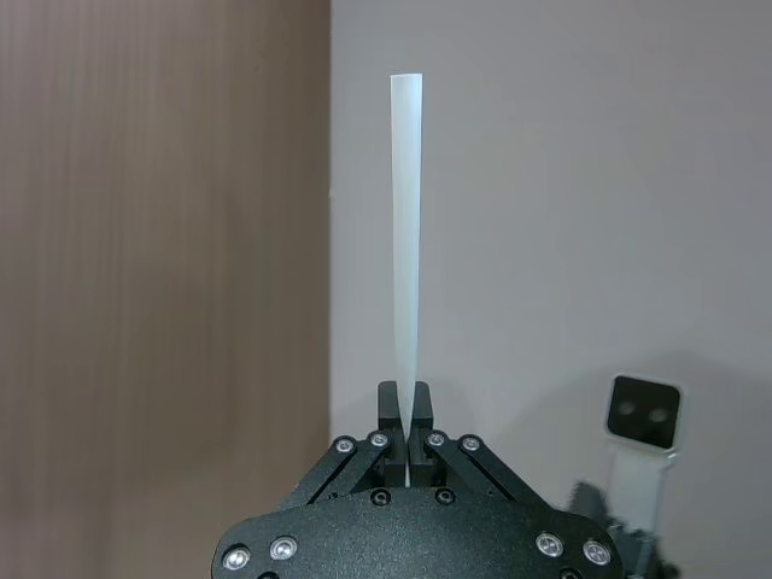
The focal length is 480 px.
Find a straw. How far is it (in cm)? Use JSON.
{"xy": [408, 241], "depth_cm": 15.4}
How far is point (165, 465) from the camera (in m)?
0.541
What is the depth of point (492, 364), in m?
0.654
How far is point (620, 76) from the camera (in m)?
0.579
